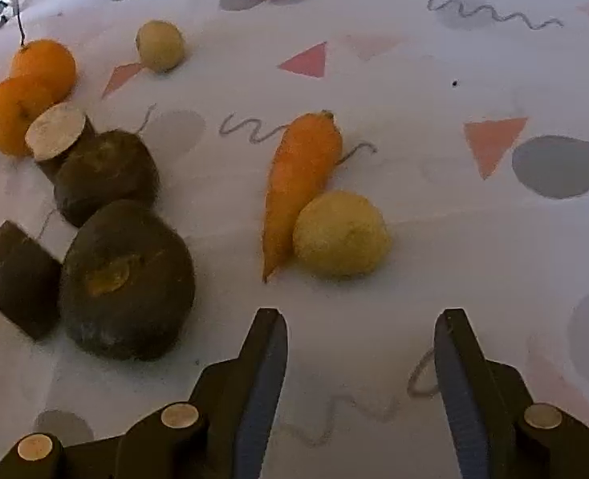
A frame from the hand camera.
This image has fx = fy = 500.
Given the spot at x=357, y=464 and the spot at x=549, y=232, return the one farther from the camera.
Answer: the spot at x=549, y=232
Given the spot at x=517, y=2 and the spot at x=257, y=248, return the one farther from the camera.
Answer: the spot at x=517, y=2
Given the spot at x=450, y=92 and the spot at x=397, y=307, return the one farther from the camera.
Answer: the spot at x=450, y=92
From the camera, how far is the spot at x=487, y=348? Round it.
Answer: approximately 5in
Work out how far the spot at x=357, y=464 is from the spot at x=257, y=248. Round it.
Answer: approximately 3in
